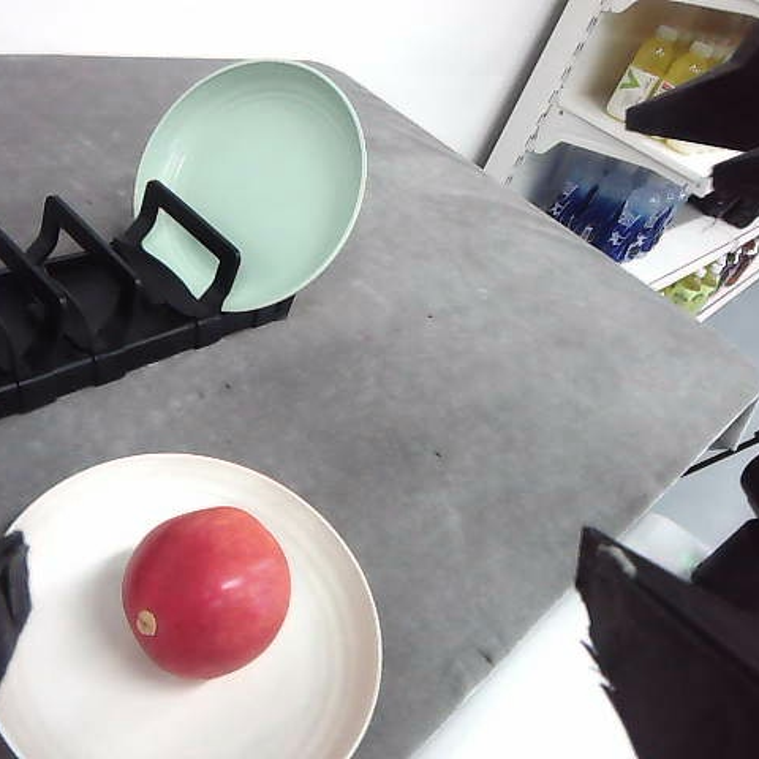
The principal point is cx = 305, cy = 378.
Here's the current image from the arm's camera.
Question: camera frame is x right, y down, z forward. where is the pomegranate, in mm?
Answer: (-43, 93, 315)

